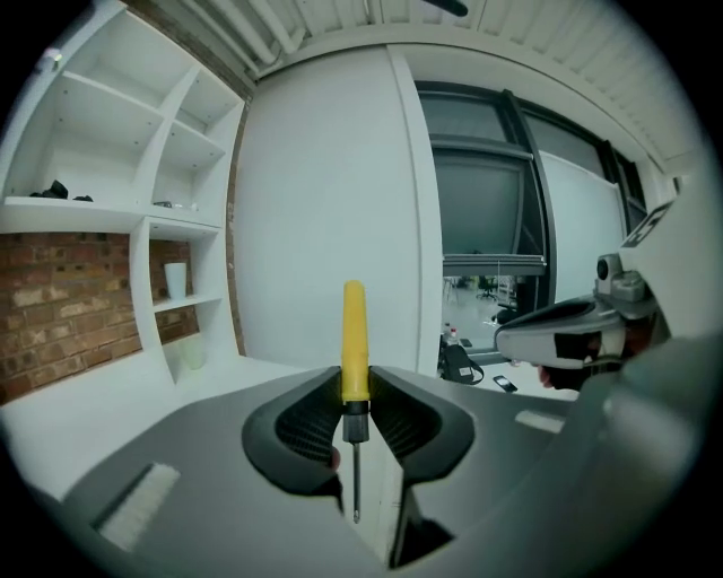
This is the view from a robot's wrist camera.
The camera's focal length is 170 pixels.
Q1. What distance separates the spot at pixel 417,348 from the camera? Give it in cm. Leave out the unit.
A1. 78.6

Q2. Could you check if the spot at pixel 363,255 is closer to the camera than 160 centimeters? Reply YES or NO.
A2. YES

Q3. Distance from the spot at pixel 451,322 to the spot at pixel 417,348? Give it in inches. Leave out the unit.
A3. 24.3

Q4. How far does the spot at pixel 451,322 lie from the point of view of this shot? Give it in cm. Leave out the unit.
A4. 122.8

